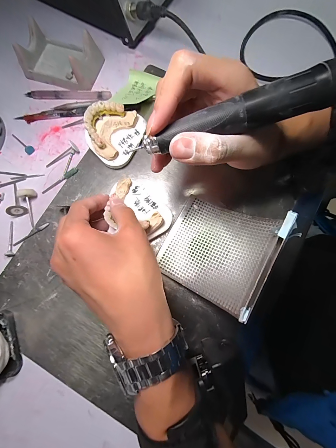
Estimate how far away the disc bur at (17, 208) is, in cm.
26.0
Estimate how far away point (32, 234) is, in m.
0.25
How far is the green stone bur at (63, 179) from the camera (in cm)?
26.5
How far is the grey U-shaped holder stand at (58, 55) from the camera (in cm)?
28.5
